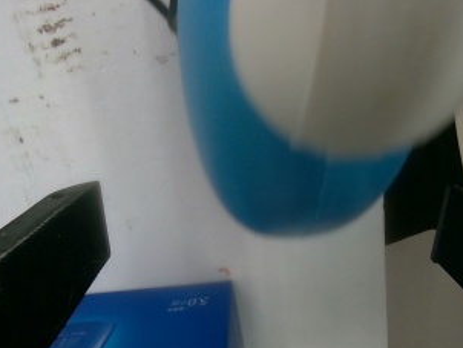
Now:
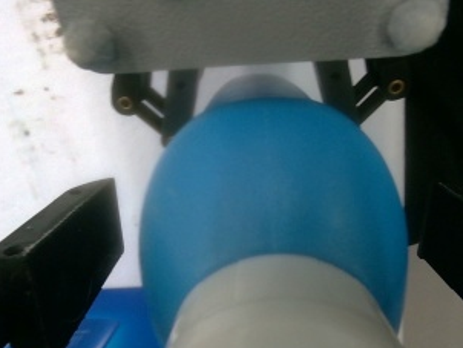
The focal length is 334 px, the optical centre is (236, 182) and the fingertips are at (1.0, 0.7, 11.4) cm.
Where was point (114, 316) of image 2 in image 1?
[110, 318]
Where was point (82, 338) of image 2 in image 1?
[79, 339]
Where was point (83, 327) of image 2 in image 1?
[77, 330]
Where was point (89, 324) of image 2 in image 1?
[85, 326]
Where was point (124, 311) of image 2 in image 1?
[121, 313]
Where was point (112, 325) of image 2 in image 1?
[109, 327]
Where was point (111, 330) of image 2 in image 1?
[108, 331]
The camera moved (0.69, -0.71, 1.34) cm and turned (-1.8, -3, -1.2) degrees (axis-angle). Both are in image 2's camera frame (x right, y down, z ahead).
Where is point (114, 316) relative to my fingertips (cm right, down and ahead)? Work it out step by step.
Same point in image 1: (110, 318)
Lens distortion: small
With the camera's turn undone = (110, 318) rotated by (1.8, 3, 1.2) degrees = (128, 301)
Parallax in y = 301 - 316 = -15 px
Pixels from centre = 301 - 182 = 119 px
Depth = (focal length · move down - pixels from centre · move ahead) / parallax = (334 · (-0.71) - 119 · 1.34) / (-15) = (-237.14 - 159.46) / (-15) = -396.6 / (-15) = 26.4 cm
Right of the camera = (x - centre x) · depth / focal length = (114 - 236) · 26.4 / 334 = -9.6 cm
Down from the camera = (y - centre y) · depth / focal length = (316 - 182) · 26.4 / 334 = 10.6 cm
Offset = (right, down, depth) - fingertips = (-9.6, 10.6, 26.4) - (1.0, 0.7, 11.4) = (-10.6, 9.9, 15.0) cm
Between the fingers? no
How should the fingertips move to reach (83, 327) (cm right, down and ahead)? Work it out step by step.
Same point in image 1: (77, 330)
Lens distortion: small
With the camera's turn undone = (77, 330) rotated by (1.8, 3, 1.2) degrees = (97, 311)
Parallax in y = 311 - 327 = -16 px
Pixels from centre = 311 - 182 = 129 px
Depth = (focal length · move down - pixels from centre · move ahead) / parallax = (334 · (-0.71) - 129 · 1.34) / (-16) = (-237.14 - 172.86) / (-16) = -410 / (-16) = 25.6 cm
Right of the camera = (x - centre x) · depth / focal length = (83 - 236) · 25.6 / 334 = -11.7 cm
Down from the camera = (y - centre y) · depth / focal length = (327 - 182) · 25.6 / 334 = 11.1 cm
Offset = (right, down, depth) - fingertips = (-11.7, 11.1, 25.6) - (1.0, 0.7, 11.4) = (-12.7, 10.4, 14.2) cm
Between the fingers? no
